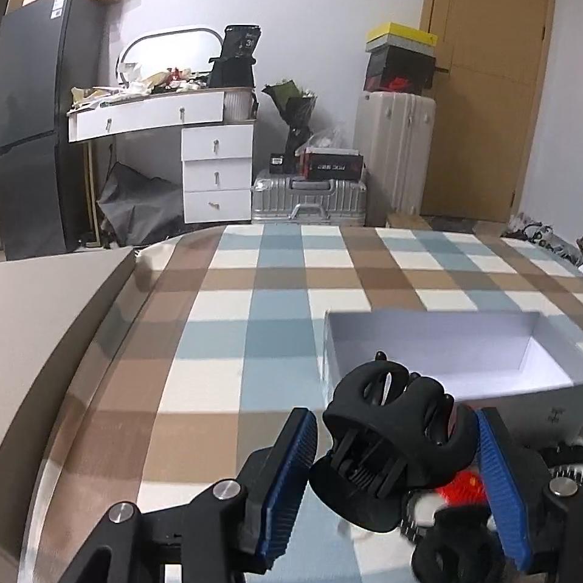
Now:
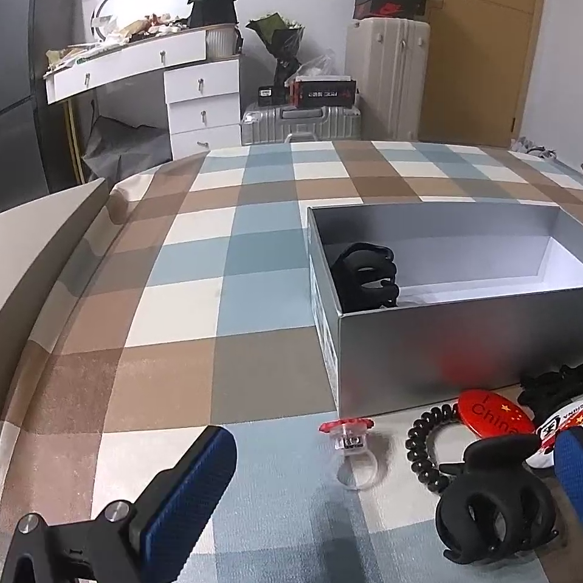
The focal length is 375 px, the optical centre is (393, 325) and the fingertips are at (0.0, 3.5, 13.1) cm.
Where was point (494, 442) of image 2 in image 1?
[460, 508]
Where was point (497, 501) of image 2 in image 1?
[459, 551]
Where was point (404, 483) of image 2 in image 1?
[389, 537]
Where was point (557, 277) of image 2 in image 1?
[534, 371]
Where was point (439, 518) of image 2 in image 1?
[413, 563]
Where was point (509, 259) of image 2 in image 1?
[495, 354]
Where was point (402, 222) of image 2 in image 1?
[405, 327]
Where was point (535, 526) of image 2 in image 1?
[490, 571]
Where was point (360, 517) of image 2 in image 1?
[354, 561]
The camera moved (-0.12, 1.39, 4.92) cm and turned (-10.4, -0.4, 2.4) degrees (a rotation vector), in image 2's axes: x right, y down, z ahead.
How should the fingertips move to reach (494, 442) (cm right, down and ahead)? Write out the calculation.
Match in image 1: (460, 508)
Lens distortion: noticeable, but triangulation still works here
Corrected for the turn = (460, 508) rotated by (10.4, 0.4, -2.4) degrees = (464, 427)
Shift in x = 464 - 494 = -30 px
Pixels from centre = 464 - 393 = 71 px
Depth = (focal length · move right - pixels from centre · move ahead) / shift = (375 · (-0.12) - 71 · 4.92) / (-30) = (-45 - 349.32) / (-30) = -394.32 / (-30) = 13.1 cm
Right of the camera ≈ 3.7 cm
Down from the camera ≈ 4.3 cm
Offset = (right, down, depth) - fingertips = (3.7, 4.3, 13.1) - (0.0, 3.5, 13.1) = (3.7, 0.8, 0.0) cm
Between the fingers? maybe
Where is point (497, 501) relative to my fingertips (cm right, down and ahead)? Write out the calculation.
Match in image 1: (459, 551)
Lens distortion: too large to triangulate
Depth by eye ≈ 11.7 cm
Right of the camera ≈ 3.6 cm
Down from the camera ≈ 6.2 cm
Offset = (right, down, depth) - fingertips = (3.6, 6.2, 11.7) - (0.0, 3.5, 13.1) = (3.6, 2.7, -1.4) cm
Between the fingers? no
